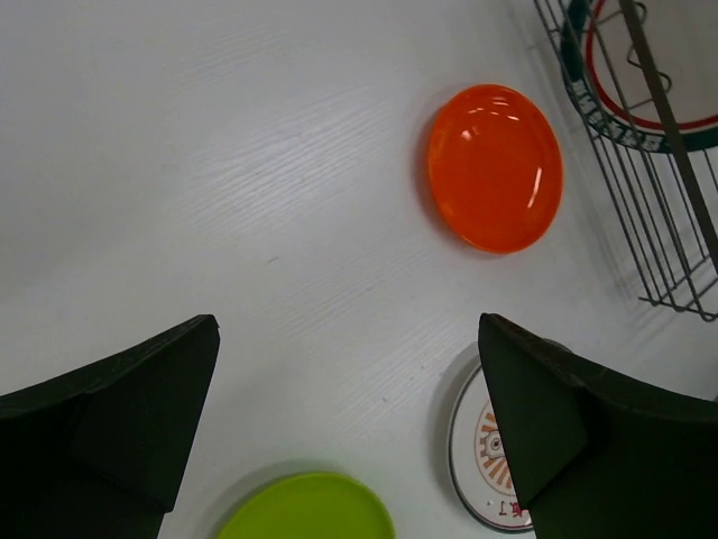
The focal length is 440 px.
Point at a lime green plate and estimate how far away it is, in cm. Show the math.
Location: (312, 505)
Endpoints: (244, 505), (383, 505)
Size in pixels = 383 - 244 = 139 px
Physical size ≈ 10.9 cm
Distance from the camera = focal length · physical size / size in pixels = 440 · 10.9 / 139 = 34.5 cm
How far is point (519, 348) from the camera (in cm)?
11.1
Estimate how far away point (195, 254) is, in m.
0.308
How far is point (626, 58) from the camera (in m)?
0.395
